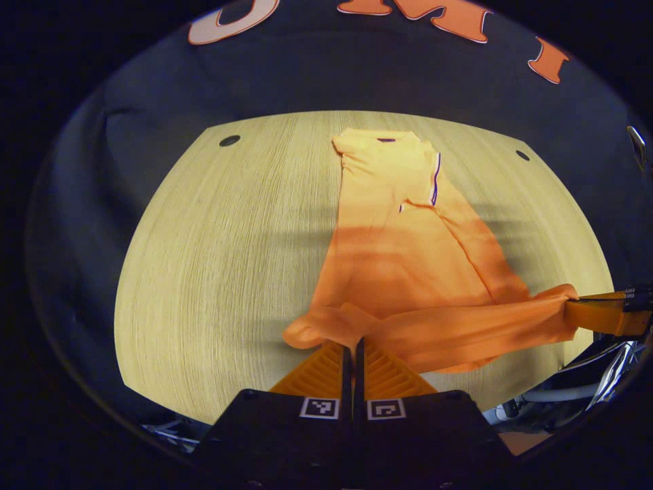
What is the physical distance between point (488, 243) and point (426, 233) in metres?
0.10

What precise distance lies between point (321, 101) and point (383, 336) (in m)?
0.63

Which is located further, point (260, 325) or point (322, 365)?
point (260, 325)

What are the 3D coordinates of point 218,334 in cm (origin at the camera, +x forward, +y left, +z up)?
(22.4, 13.7, -12.2)

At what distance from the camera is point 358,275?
0.837 feet

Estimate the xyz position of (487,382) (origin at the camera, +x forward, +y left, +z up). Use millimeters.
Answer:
(158, -191, -195)

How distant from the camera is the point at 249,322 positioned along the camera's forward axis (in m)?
0.23

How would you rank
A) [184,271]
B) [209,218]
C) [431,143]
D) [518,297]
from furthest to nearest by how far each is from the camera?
[431,143], [209,218], [184,271], [518,297]

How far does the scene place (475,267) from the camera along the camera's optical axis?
0.24 m

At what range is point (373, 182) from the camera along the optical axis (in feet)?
1.13

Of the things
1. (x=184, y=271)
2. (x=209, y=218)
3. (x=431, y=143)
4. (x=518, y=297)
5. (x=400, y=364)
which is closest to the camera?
(x=400, y=364)

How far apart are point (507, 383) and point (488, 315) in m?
0.15

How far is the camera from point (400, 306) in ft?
0.74

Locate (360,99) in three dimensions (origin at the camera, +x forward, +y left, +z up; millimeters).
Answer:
(468, -77, 459)

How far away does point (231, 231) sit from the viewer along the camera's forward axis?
311 millimetres

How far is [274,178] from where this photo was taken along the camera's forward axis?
0.37 meters

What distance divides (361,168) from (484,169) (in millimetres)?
297

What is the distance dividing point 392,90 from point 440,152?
25.8 cm

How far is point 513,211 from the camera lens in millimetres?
299

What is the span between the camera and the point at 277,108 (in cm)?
49.9

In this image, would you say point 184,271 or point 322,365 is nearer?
point 322,365

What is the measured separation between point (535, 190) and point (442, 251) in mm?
397
